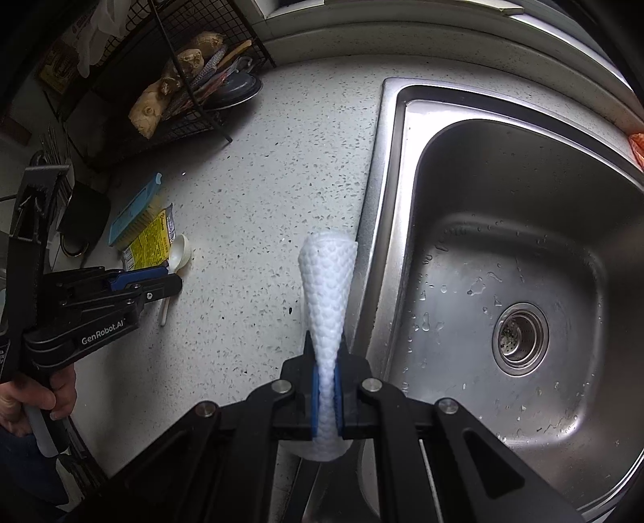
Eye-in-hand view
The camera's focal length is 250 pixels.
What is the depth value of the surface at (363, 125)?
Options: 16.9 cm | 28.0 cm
16.9 cm
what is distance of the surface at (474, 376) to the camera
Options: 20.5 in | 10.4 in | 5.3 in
10.4 in
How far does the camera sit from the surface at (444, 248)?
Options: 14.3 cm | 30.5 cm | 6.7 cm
30.5 cm
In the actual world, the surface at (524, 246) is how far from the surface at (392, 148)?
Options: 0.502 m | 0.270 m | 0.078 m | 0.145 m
0.270 m
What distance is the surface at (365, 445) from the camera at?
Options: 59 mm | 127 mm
127 mm
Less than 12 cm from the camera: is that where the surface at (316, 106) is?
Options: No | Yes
No
